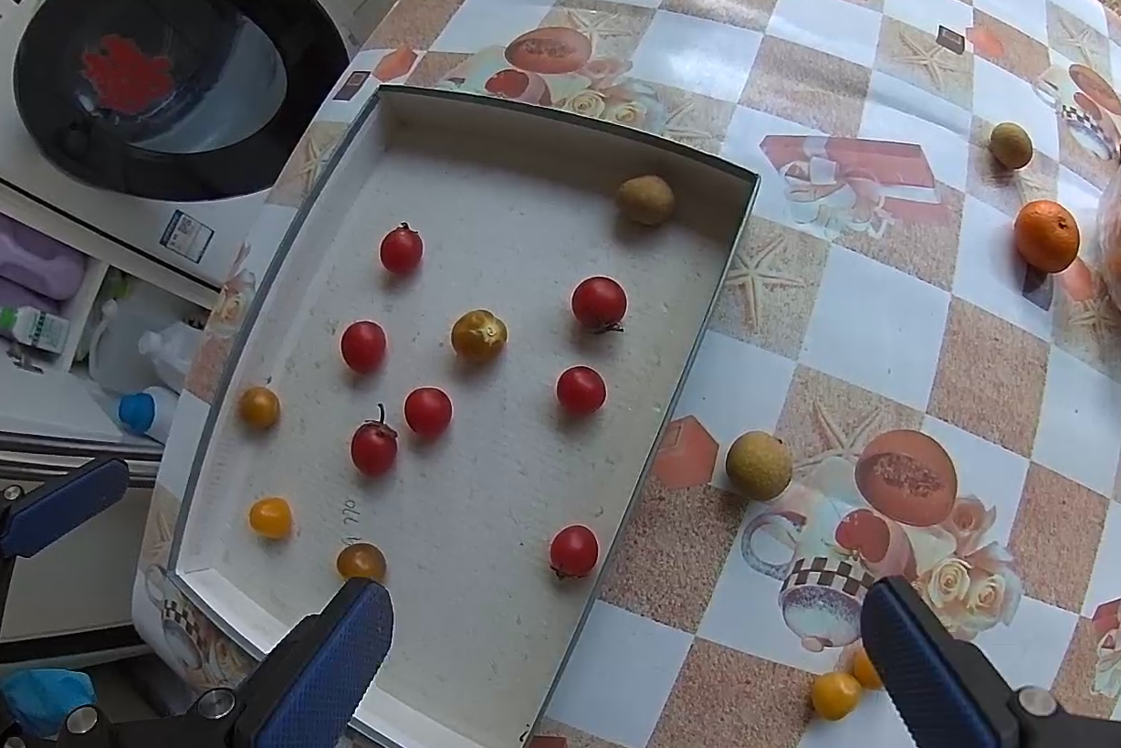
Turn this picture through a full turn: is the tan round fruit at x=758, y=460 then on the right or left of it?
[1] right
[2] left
[1] right

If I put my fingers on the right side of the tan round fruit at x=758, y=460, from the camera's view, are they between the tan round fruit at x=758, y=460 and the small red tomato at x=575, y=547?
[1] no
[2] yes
[1] no

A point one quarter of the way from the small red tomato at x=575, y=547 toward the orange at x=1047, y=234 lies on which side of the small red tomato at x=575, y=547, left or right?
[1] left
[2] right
[2] right

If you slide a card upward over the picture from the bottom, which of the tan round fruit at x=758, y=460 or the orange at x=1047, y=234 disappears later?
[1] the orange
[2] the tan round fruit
[1] the orange

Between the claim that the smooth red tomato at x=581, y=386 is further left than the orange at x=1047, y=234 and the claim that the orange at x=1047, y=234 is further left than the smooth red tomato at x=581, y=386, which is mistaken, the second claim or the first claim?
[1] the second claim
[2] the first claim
[1] the second claim

